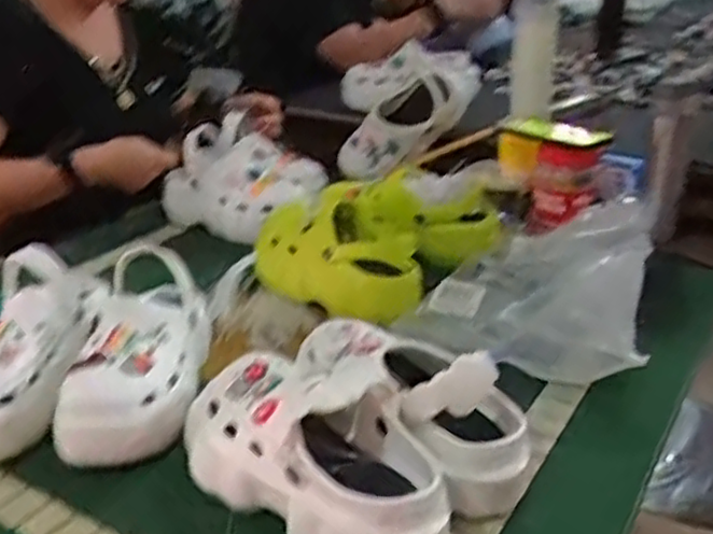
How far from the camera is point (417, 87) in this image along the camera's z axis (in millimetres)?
1325

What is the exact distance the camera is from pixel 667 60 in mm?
2184

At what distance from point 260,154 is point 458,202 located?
14.20 inches

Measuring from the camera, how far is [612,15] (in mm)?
2552

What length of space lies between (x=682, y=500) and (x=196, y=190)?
820 mm

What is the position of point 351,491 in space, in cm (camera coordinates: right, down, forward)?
(-0.3, 15.8, 52.9)

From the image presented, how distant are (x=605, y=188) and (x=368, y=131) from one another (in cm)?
42.6

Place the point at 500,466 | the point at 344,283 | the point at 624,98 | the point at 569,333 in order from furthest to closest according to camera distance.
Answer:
the point at 624,98 → the point at 344,283 → the point at 569,333 → the point at 500,466

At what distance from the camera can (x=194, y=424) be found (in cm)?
66.9

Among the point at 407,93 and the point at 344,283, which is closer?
the point at 344,283

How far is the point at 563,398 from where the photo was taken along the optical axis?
2.582ft

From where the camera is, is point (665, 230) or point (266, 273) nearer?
point (266, 273)

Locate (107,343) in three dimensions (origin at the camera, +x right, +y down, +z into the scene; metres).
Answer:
(-0.231, 0.071, 0.699)

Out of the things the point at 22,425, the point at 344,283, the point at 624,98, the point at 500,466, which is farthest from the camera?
the point at 624,98

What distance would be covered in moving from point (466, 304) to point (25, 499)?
0.48m

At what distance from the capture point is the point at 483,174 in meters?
1.41

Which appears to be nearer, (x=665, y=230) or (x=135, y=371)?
(x=135, y=371)

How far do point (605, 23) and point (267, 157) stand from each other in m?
1.83

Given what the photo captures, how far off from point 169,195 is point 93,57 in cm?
28.8

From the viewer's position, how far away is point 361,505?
52.3 cm

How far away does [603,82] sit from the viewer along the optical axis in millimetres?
1987

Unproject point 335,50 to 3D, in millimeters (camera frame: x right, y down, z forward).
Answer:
(-52, -542, 1883)

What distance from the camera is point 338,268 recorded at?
2.998 ft
